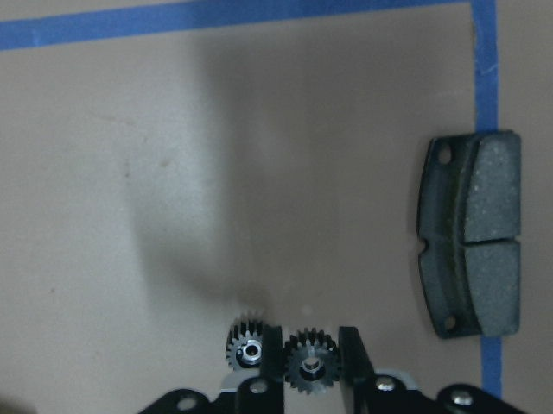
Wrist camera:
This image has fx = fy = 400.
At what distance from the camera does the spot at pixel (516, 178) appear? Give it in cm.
16.2
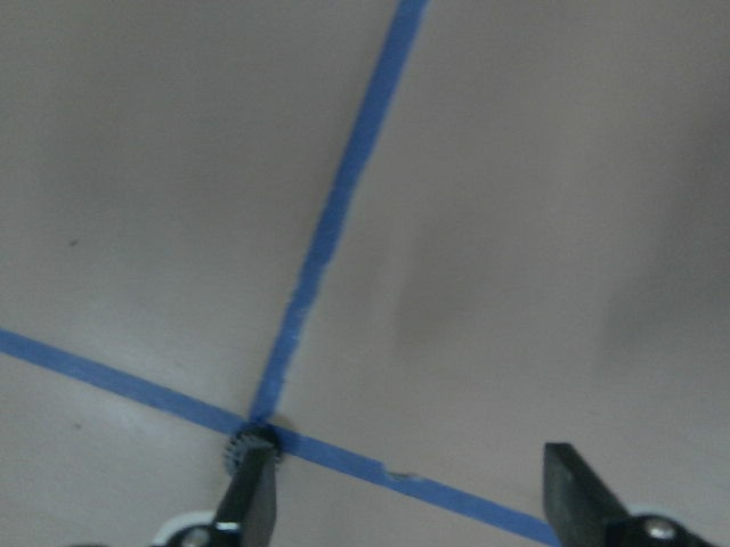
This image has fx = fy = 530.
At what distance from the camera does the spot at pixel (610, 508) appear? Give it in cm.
11.4
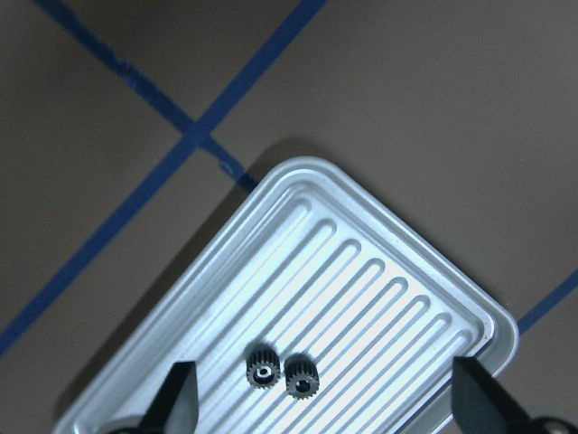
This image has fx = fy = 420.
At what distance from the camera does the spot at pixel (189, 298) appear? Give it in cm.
25.7
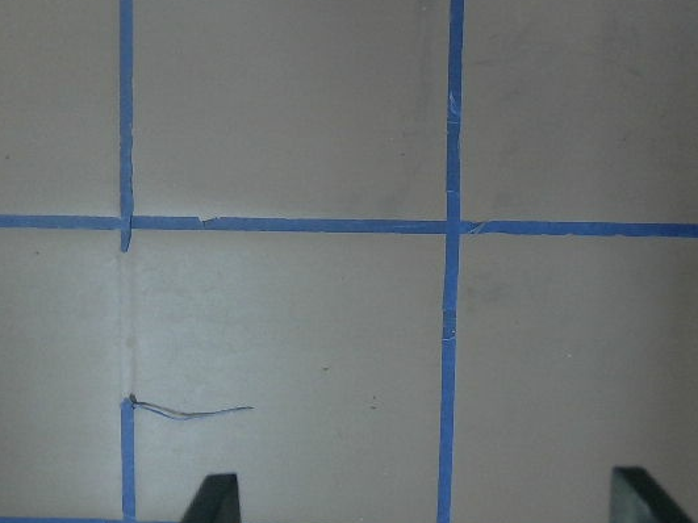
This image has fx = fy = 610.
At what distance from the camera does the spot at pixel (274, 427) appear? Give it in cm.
47.6
